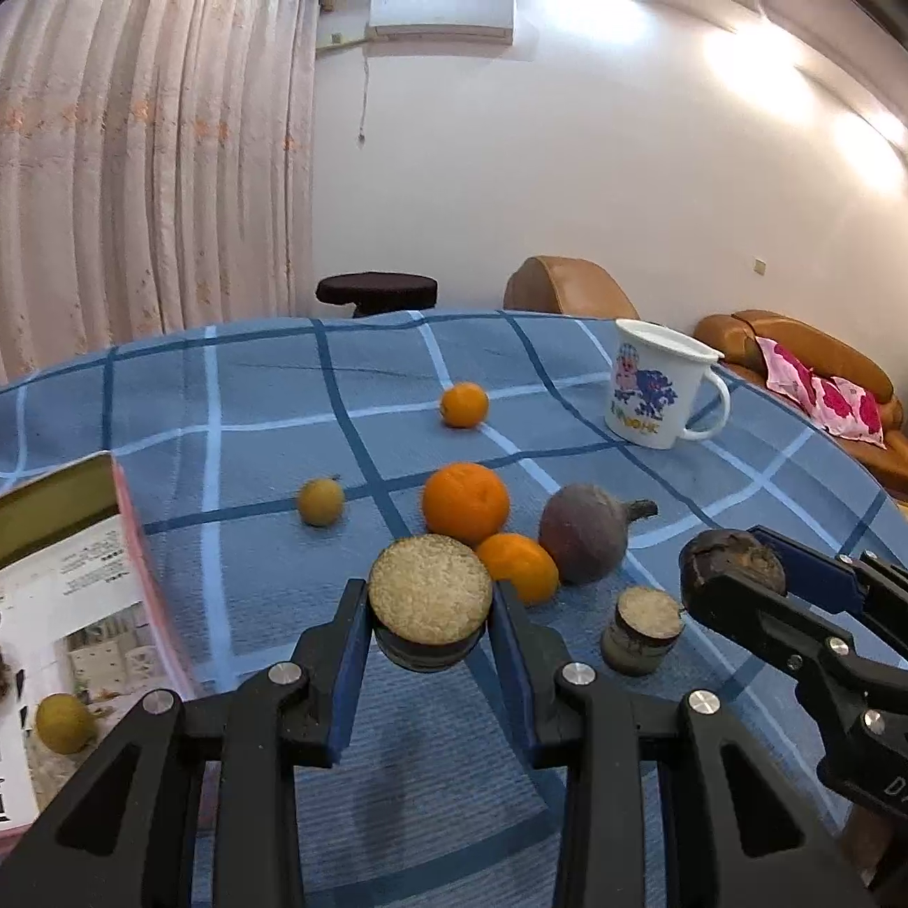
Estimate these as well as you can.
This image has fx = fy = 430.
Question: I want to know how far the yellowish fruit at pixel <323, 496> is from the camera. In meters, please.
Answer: Roughly 0.230 m from the viewpoint.

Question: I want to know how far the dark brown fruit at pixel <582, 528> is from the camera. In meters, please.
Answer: Roughly 0.189 m from the viewpoint.

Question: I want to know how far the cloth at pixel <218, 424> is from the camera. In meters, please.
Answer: Roughly 0.313 m from the viewpoint.

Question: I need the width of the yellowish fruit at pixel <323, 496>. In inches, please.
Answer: 1.0 in wide.

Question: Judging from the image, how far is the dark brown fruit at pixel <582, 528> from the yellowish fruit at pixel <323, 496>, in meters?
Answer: Just about 0.135 m.

